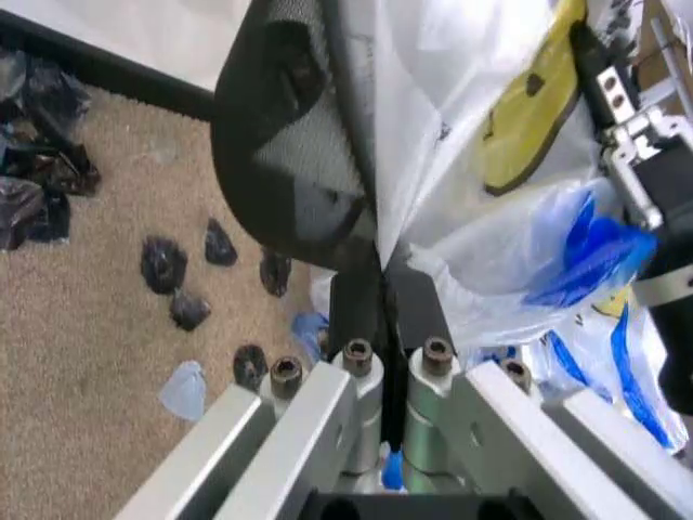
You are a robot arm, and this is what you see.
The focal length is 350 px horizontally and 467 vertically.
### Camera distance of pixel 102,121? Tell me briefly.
445 millimeters, roughly.

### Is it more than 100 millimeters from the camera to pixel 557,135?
Yes

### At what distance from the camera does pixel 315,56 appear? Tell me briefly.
Around 123 millimeters.

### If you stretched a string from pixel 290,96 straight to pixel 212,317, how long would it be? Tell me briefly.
That's roughly 403 millimeters.

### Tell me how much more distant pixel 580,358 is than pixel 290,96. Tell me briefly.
My estimate is 497 millimeters.

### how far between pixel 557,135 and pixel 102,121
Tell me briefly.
504 millimeters or so.

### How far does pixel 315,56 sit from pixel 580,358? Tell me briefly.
~687 millimeters

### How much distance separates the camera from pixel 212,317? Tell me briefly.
Depth: 481 millimeters.

